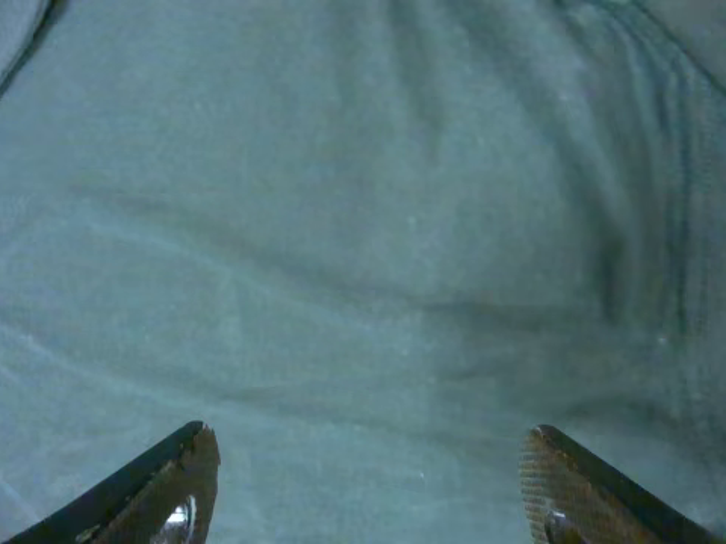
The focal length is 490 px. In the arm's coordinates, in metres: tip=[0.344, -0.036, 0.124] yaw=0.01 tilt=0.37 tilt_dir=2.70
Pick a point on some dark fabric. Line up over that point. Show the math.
Dark fabric: at (360, 228)
Where the gripper would land: (468, 273)
Error right in the picture ≈ -0.051 m
Error up in the picture ≈ 0.017 m
Picture right, in the arm's axes = (cos(yaw), sin(yaw)) = (cos(0.01), sin(0.01)) = (1.000, 0.010)
Picture up, in the arm's axes = (-sin(yaw), cos(yaw)) = (-0.010, 1.000)
Move = error right · picture right + error up · picture up = -0.051 · (1.000, 0.010) + 0.017 · (-0.010, 1.000) = (-0.051, 0.016) m
Goal = tip + move = (0.344, -0.036) + (-0.051, 0.016) = (0.293, -0.020) m
Length of the move = √((-0.051)² + 0.016²) = 0.053 m
Lined up to begin with (within 0.02 m)? 0.053 ≥ 0.02, so no
